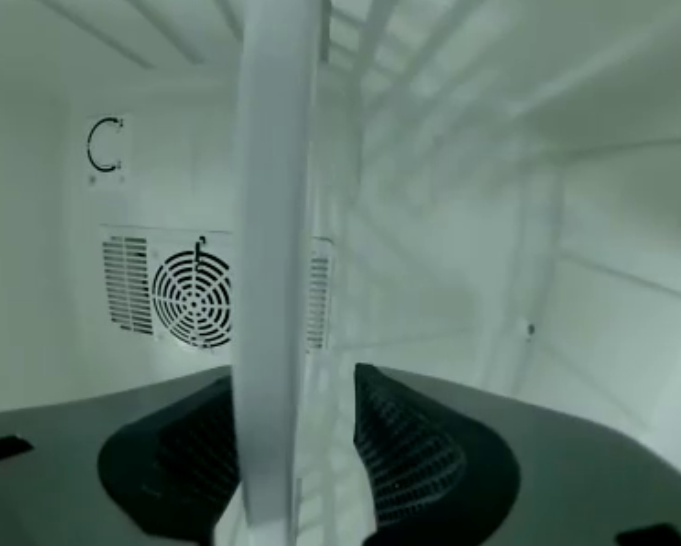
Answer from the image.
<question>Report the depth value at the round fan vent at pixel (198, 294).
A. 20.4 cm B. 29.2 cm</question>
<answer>A. 20.4 cm</answer>
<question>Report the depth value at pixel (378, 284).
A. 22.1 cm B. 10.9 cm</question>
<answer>A. 22.1 cm</answer>
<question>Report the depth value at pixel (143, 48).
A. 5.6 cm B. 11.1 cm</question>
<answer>B. 11.1 cm</answer>
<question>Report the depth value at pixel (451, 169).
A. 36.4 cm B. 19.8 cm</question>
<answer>B. 19.8 cm</answer>
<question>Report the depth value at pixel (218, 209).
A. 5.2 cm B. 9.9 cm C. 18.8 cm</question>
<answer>C. 18.8 cm</answer>
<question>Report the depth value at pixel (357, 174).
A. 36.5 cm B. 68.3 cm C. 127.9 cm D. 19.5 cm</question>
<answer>D. 19.5 cm</answer>
